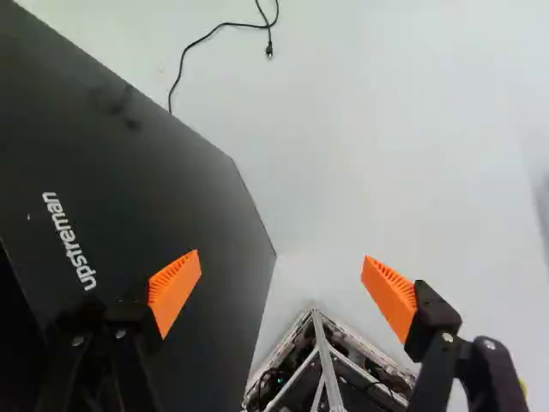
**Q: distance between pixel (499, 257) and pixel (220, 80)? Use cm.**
139.6 centimetres

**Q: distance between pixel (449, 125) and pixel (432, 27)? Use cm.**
41.6 centimetres

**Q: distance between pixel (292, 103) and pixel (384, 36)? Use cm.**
46.7 centimetres

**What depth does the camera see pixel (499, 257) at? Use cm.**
84.4 centimetres

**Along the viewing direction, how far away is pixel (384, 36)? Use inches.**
32.6 inches

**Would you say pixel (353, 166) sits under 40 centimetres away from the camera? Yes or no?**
no

